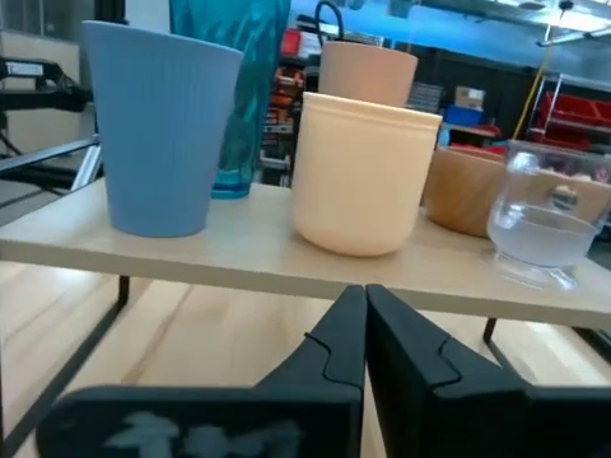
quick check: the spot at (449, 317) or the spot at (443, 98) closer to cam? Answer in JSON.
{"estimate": "spot at (449, 317)"}
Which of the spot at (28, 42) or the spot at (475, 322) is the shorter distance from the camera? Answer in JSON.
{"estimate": "spot at (475, 322)"}
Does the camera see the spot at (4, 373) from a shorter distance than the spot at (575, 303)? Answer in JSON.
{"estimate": false}
